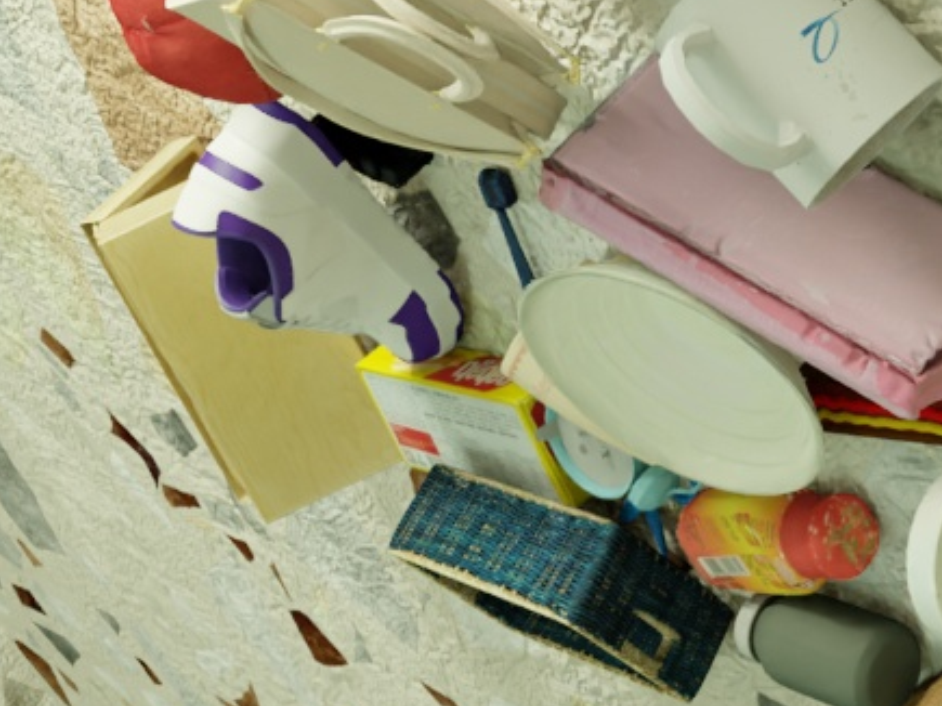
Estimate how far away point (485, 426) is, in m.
1.321
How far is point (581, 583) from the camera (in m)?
1.259
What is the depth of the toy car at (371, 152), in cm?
122.0
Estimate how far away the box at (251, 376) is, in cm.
143.2
